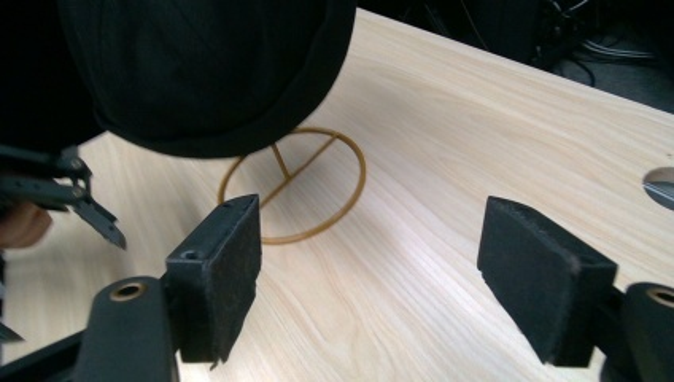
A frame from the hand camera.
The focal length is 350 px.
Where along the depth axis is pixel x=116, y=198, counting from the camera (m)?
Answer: 0.410 m
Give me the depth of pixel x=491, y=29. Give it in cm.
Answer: 133.5 cm
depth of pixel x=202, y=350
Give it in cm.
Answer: 7.0 cm
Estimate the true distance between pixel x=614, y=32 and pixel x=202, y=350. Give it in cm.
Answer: 210.0 cm
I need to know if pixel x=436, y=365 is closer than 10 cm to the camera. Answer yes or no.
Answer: no
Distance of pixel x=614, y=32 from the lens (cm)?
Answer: 155.3 cm
